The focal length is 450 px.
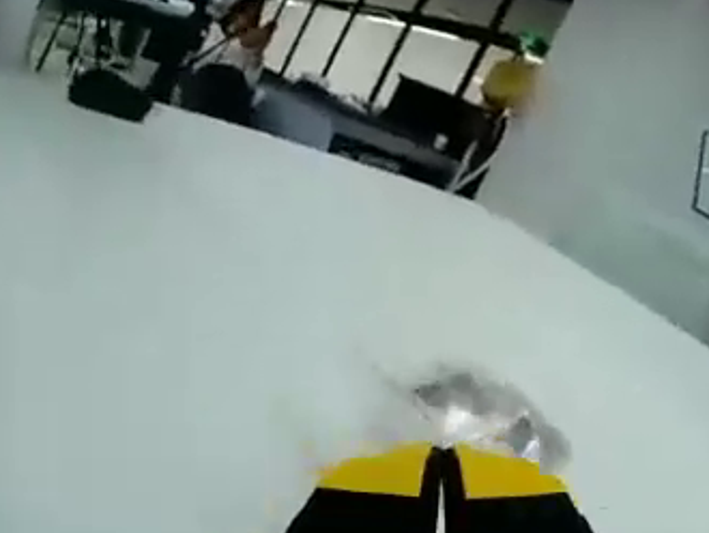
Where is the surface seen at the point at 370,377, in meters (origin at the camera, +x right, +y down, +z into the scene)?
(0.007, 0.051, 0.206)

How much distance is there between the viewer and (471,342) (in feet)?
0.934

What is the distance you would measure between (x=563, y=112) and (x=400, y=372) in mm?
2681

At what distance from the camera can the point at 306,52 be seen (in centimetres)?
493.4

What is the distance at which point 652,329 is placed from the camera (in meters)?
0.548

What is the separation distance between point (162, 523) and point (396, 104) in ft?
12.570

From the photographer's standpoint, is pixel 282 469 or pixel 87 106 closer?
pixel 282 469

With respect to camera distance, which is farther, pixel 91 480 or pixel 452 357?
pixel 452 357

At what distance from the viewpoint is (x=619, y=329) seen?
477 millimetres

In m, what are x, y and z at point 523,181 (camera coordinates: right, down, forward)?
(1.010, -0.511, 2.583)

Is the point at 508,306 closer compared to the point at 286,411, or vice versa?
the point at 286,411

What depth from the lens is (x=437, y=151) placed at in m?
2.525

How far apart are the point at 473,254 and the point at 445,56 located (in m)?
3.749

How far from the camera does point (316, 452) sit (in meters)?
0.149

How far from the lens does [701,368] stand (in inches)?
18.13

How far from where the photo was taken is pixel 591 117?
2.290m

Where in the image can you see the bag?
[467,407]

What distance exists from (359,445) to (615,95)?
107.49 inches
